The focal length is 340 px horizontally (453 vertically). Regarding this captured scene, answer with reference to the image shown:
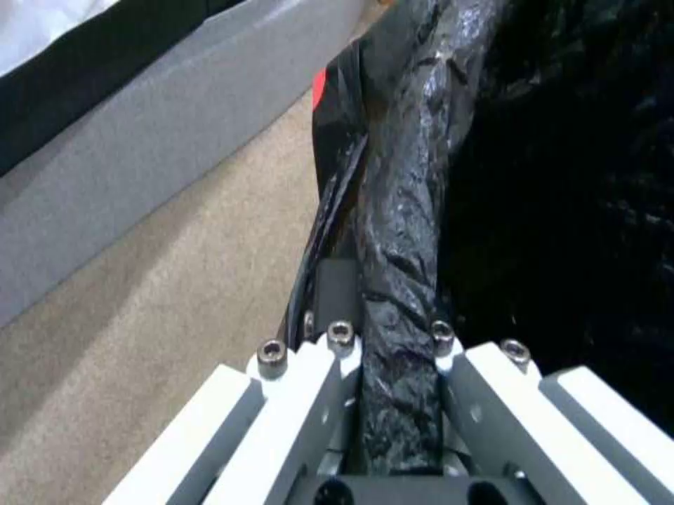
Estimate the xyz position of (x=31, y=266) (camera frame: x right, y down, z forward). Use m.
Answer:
(-0.378, 0.015, 0.421)

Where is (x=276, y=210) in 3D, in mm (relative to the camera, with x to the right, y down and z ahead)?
(-107, -54, 613)

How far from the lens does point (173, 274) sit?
51.8 cm

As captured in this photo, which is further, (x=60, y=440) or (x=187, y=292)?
(x=187, y=292)

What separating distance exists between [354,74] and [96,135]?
1.279 ft

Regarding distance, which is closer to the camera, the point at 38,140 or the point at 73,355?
the point at 38,140

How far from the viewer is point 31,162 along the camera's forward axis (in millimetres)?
358

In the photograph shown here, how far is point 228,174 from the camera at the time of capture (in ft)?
2.065

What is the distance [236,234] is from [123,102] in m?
0.218

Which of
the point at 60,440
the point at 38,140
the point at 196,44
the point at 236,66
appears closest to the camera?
the point at 38,140

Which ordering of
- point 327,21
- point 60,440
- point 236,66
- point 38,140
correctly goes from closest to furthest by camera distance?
point 38,140 < point 60,440 < point 236,66 < point 327,21

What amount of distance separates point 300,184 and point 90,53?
0.372m

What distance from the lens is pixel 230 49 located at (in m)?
0.519

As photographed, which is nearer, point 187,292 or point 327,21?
point 187,292

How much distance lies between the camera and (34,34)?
260 millimetres

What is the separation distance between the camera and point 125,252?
0.517 meters

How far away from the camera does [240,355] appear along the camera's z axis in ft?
1.585

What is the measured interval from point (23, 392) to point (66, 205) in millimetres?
177

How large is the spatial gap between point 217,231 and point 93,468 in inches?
11.37

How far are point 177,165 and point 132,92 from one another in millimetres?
134

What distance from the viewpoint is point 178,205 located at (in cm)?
57.5

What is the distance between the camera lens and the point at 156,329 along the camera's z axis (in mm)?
476

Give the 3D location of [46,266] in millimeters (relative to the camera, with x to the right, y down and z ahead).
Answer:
(-374, 16, 439)
